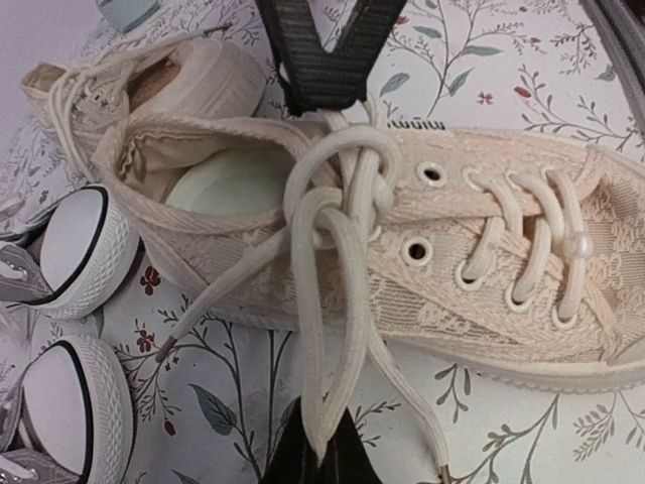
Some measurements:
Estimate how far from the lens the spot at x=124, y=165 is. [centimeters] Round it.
About 10 centimeters
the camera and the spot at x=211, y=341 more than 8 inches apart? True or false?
False
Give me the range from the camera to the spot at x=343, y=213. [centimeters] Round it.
About 8 centimeters
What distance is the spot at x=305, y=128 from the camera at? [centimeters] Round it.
About 10 centimeters
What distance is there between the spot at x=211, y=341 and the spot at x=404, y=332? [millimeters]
About 106 millimeters
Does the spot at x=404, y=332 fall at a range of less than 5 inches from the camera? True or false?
True
